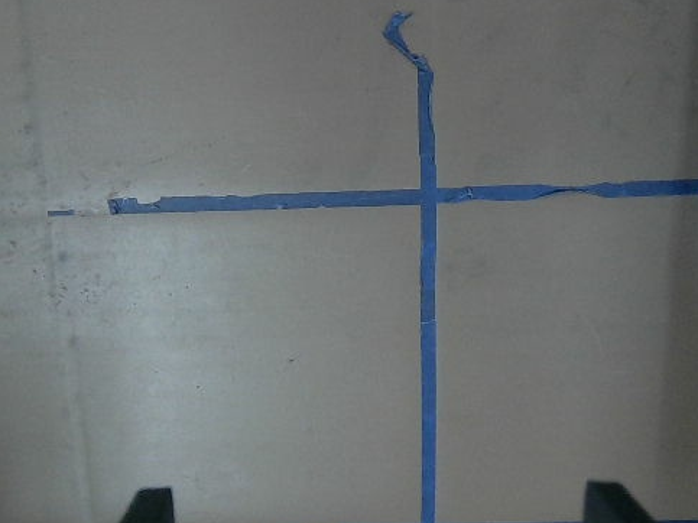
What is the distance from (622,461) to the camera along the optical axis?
1.550 ft

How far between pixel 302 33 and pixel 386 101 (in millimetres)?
67

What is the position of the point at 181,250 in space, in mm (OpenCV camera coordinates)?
(-112, -7, 442)

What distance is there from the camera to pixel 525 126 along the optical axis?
1.392 ft

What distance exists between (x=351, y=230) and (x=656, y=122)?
0.668 ft

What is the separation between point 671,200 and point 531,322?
118 mm

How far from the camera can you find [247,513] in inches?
19.02

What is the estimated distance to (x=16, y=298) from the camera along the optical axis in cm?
45.0

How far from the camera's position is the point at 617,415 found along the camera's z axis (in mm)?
465

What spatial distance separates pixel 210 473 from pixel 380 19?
0.330m

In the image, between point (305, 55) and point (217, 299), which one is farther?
point (217, 299)

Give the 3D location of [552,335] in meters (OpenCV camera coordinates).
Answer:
(0.137, 0.050, 0.453)

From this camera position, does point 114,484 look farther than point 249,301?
Yes

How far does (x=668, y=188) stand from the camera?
0.432m

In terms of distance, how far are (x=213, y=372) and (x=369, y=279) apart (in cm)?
12.6

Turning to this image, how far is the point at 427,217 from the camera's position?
43.7 cm

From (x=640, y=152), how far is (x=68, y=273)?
0.383 metres

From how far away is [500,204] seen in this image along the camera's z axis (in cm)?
43.5

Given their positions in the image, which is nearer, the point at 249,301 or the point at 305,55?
the point at 305,55

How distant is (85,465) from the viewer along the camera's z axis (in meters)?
0.476

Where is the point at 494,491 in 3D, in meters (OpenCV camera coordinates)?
(0.103, 0.163, 0.478)
